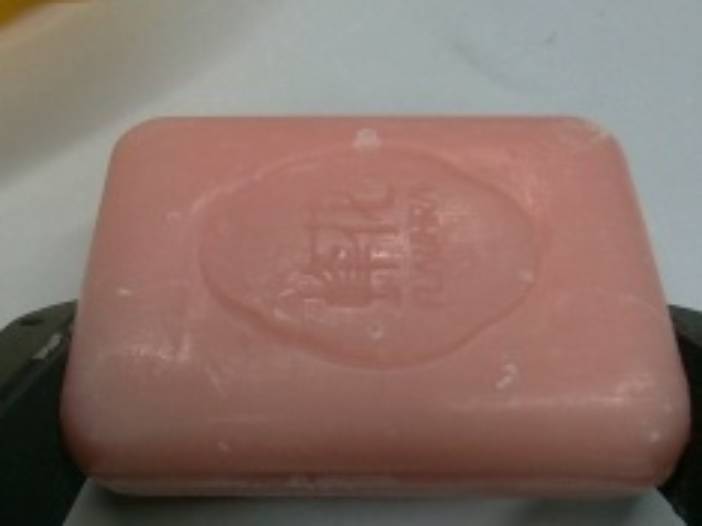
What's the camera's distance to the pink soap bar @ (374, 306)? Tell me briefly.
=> Somewhere near 7.6 centimetres.
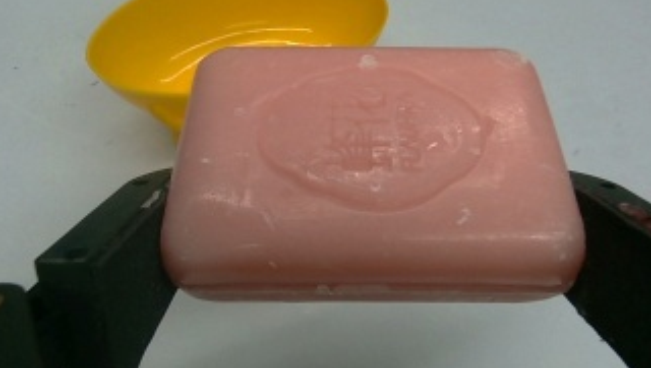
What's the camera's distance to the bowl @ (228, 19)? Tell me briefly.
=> Somewhere near 20.9 centimetres.
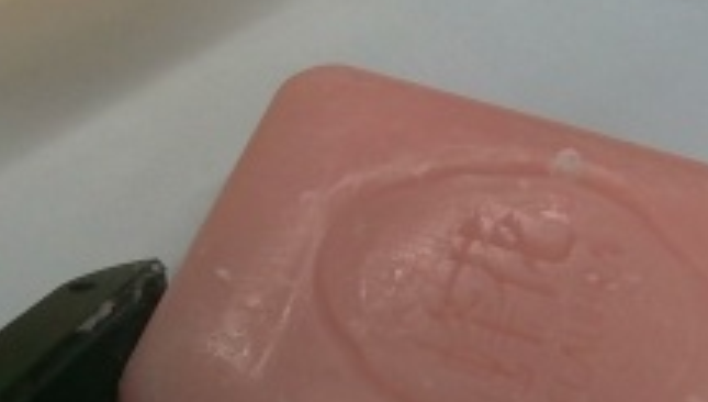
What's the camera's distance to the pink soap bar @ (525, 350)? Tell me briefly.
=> Somewhere near 6.9 centimetres.
